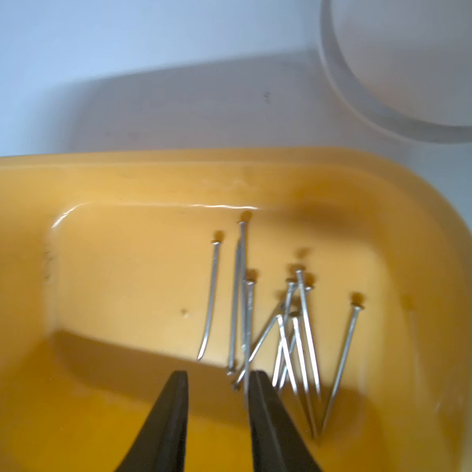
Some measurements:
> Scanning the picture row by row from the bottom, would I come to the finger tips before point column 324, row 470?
No.
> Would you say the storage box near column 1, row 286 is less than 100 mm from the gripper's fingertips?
No.
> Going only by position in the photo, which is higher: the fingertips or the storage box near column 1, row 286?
The storage box near column 1, row 286.
